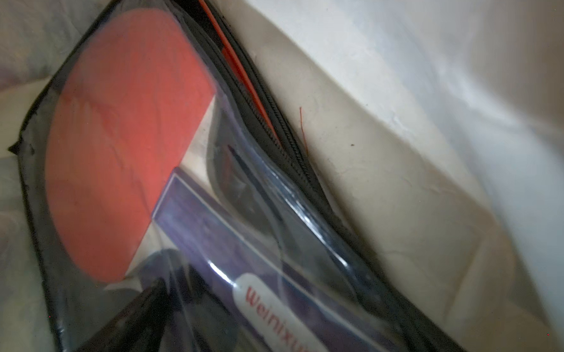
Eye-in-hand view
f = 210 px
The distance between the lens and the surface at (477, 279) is 3.7 in.
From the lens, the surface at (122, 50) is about 5.0 in away.
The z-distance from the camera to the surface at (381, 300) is 3.2 in.
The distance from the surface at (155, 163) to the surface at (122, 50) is 3.0 in.
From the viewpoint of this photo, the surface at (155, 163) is 4.2 in away.
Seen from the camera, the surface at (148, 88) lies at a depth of 4.4 in.
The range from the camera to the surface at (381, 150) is 4.4 in.
